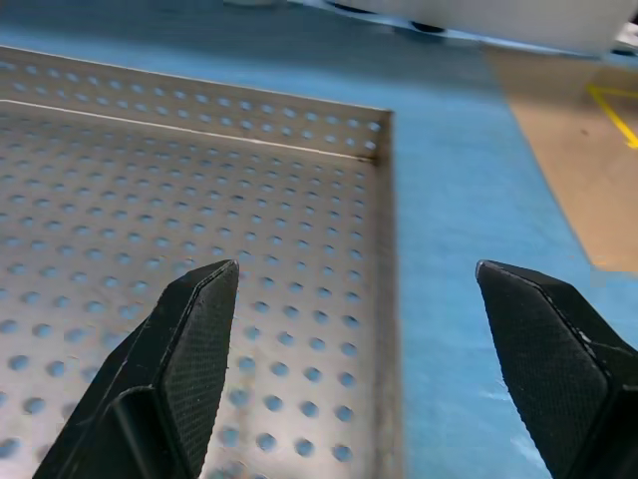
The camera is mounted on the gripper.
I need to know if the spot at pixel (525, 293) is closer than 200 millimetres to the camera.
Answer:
yes
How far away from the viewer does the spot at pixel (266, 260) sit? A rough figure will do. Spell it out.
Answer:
two hundred eleven millimetres
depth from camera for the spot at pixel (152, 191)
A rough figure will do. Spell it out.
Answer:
two hundred thirty-five millimetres
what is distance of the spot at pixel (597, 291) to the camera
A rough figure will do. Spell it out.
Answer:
two hundred twenty-one millimetres
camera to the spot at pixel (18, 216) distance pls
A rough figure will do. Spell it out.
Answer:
two hundred eight millimetres
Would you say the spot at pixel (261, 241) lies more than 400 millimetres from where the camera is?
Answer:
no
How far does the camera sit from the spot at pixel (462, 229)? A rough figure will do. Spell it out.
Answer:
two hundred thirty-eight millimetres
